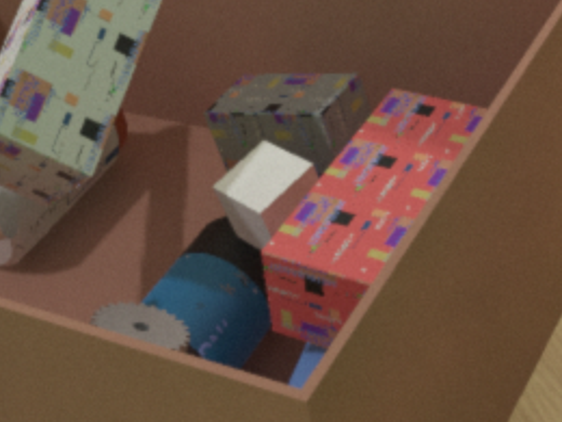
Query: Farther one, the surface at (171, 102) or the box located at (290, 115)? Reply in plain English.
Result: My answer is the surface at (171, 102).
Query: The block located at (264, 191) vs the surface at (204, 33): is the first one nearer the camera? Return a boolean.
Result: True
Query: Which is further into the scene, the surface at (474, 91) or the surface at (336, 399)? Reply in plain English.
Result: The surface at (474, 91) is further.
